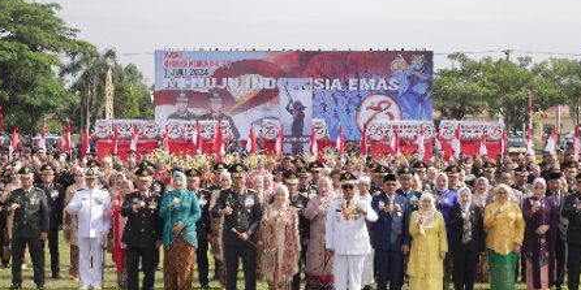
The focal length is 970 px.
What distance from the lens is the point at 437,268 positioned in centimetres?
1140

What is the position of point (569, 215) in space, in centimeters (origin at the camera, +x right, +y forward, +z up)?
(336, 1171, -85)

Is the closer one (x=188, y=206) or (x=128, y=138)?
(x=188, y=206)

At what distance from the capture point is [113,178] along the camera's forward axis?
14.1m

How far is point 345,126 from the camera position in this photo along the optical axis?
47.3m

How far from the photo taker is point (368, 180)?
37.9 feet

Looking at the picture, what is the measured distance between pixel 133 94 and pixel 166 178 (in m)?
53.8

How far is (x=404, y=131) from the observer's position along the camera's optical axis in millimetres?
39517

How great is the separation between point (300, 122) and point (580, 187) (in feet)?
117

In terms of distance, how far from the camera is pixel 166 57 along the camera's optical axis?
1903 inches

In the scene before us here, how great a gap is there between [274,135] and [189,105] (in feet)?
16.7

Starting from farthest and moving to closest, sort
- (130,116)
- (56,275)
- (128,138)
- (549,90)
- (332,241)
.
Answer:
(130,116) > (549,90) > (128,138) > (56,275) > (332,241)

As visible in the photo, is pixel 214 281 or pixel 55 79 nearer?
pixel 214 281

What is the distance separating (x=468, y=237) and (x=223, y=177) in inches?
120

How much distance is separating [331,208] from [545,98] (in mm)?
48088

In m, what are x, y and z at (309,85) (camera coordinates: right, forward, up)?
(0.93, 47.93, 2.95)

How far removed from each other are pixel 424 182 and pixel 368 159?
433 inches

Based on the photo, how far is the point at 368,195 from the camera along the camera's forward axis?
447 inches

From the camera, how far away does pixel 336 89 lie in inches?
1882

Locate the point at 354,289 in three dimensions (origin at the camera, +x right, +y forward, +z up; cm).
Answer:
(72, 1085, -161)

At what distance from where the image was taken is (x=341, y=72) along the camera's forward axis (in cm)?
4800

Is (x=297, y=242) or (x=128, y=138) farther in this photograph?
(x=128, y=138)

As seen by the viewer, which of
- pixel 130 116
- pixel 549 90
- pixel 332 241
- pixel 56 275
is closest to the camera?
pixel 332 241
